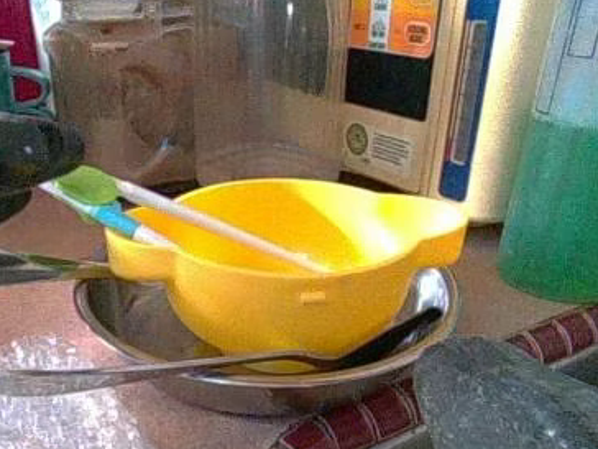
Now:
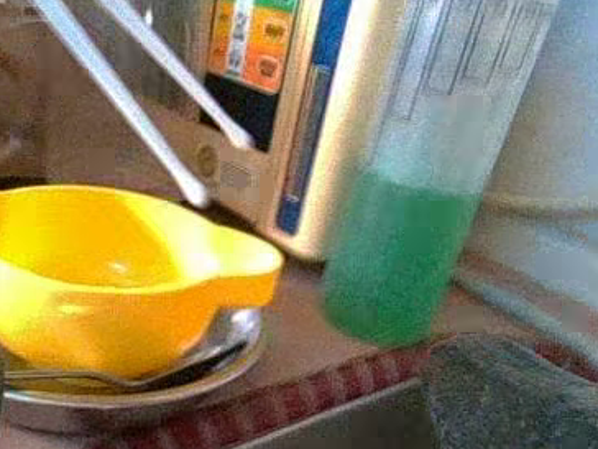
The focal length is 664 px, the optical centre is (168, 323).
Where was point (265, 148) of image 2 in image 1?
[421, 116]
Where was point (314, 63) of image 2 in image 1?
[470, 18]
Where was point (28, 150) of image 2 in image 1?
[178, 154]
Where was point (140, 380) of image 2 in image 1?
[339, 356]
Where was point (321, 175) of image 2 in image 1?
[488, 133]
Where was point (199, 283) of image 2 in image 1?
[388, 257]
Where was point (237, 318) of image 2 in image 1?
[422, 288]
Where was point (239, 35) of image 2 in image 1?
[380, 5]
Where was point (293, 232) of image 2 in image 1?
[460, 197]
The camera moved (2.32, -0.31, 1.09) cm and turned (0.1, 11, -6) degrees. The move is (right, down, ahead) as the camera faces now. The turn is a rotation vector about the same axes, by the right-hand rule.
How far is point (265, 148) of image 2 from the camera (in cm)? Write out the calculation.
In image 1: (421, 116)
Lens distortion: small
With the camera's turn undone = (421, 116) rotated by (-0.1, -11, 6) degrees = (302, 148)
Parallax in x = 302 - 265 = 37 px
Pixels from centre = 302 - 168 = 134 px
Depth = (focal length · move right - pixels from centre · move ahead) / parallax = (664 · 2.32 - 134 · 1.09) / 37 = (1540.48 - 146.06) / 37 = 1394.42 / 37 = 37.7 cm
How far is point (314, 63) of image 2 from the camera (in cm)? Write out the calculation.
In image 1: (470, 18)
Lens distortion: small
With the camera's turn undone = (470, 18) rotated by (-0.1, -11, 6) degrees = (354, 65)
Parallax in x = 354 - 314 = 40 px
Pixels from centre = 354 - 168 = 186 px
Depth = (focal length · move right - pixels from centre · move ahead) / parallax = (664 · 2.32 - 186 · 1.09) / 40 = (1540.48 - 202.74) / 40 = 1337.74 / 40 = 33.4 cm
